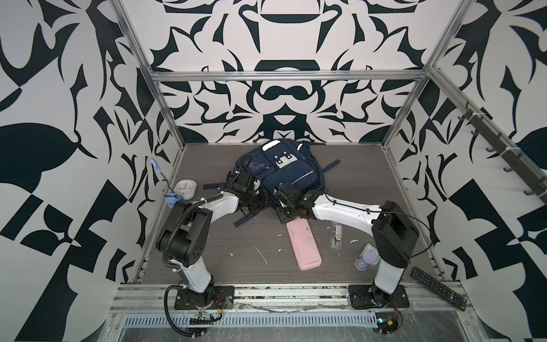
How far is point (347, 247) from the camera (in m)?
0.87
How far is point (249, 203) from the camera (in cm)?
80.9
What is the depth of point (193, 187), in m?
1.01
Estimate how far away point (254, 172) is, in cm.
103.9
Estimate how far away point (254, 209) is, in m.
0.86
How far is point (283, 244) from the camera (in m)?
0.88
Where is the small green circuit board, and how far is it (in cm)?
(387, 323), 71.6 cm
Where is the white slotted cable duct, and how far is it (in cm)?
(340, 318), 72.3 cm
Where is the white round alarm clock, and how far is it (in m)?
(187, 188), 1.011 m
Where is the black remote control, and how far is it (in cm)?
(430, 282), 77.7 cm
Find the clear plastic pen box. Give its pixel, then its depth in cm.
(336, 228), 90.6 cm
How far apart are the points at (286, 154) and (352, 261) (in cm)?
56.9
